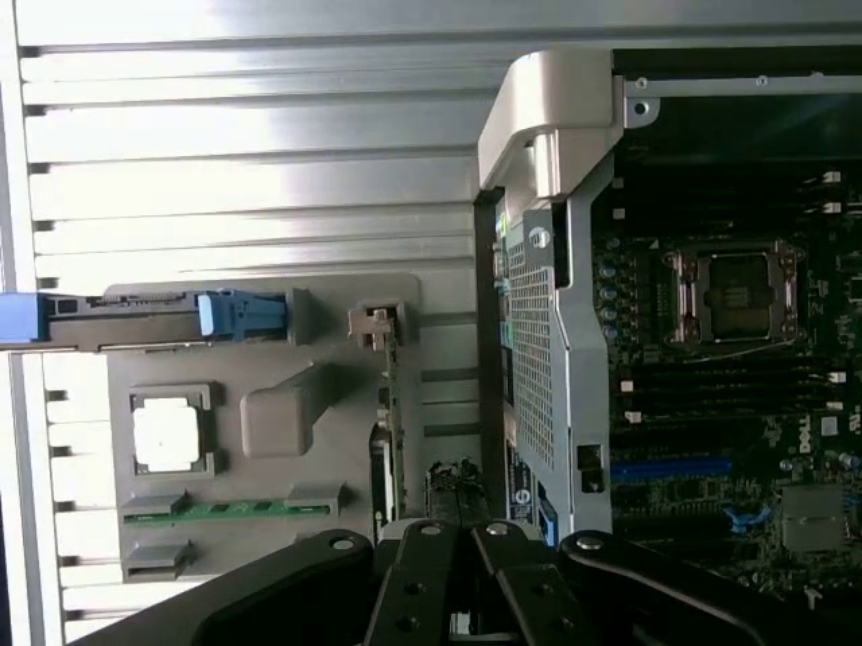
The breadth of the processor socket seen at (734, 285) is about 8.5 cm.
